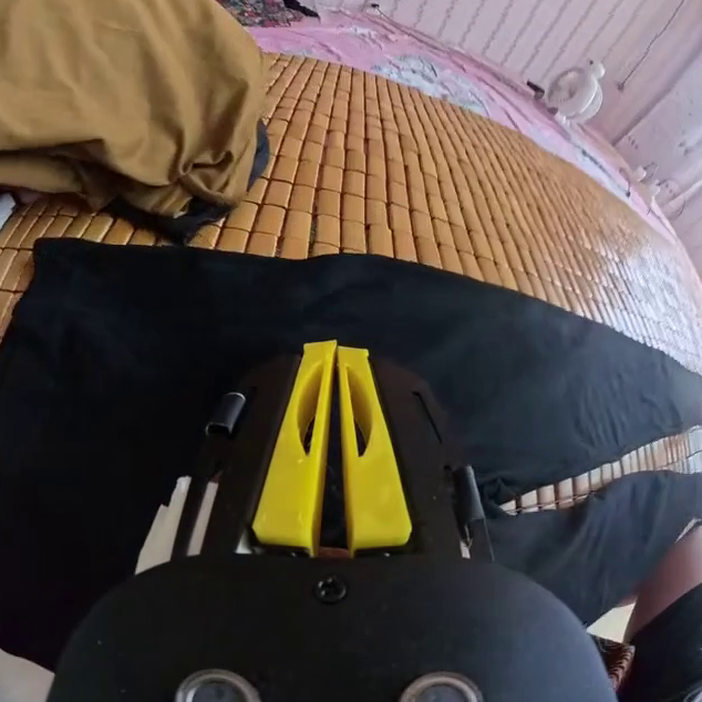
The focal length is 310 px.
Do you see a bamboo mat anywhere? Answer: Yes
Give a pixel on the black pants, and its distance along the optical axis in cm. Answer: (140, 355), 16.5 cm
How far back from the lens is the point at (501, 496)? Answer: As far as I can tell, the point at (501, 496) is 19.8 cm from the camera.
How far is the point at (123, 104) from where the picture was taken? Answer: In this image, the depth of the point at (123, 104) is roughly 13.5 cm.
